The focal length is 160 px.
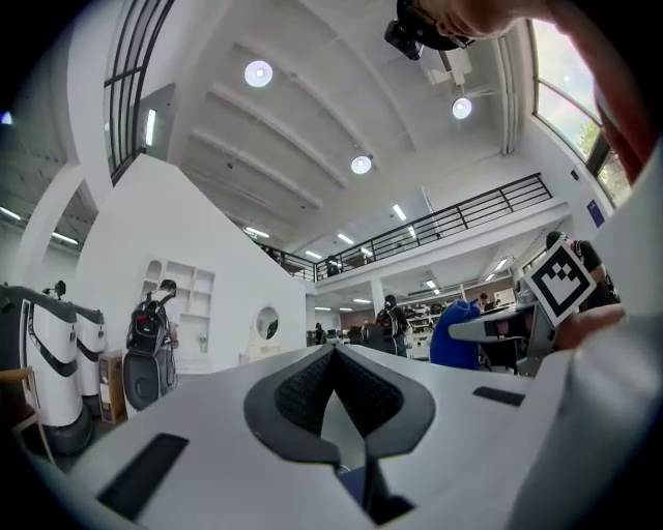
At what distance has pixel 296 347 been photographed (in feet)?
9.09

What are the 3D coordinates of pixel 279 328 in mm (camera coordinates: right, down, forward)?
(-935, 1123, 2599)

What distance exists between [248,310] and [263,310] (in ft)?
0.91

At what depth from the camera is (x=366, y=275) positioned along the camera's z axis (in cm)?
449.1

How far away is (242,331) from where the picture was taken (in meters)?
2.08

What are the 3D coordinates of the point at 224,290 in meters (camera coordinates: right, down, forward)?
(-1.577, 0.361, 2.022)

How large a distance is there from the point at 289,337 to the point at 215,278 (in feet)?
5.38

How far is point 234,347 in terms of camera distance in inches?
75.37

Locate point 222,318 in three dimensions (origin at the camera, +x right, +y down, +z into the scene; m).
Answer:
(-1.555, 0.748, 1.898)

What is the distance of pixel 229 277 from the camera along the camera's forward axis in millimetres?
2129

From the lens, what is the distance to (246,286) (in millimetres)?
2317

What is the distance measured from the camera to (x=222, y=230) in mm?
2178

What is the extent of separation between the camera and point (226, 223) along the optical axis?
2.26 m

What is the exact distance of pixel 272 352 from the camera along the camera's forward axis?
209.3 cm
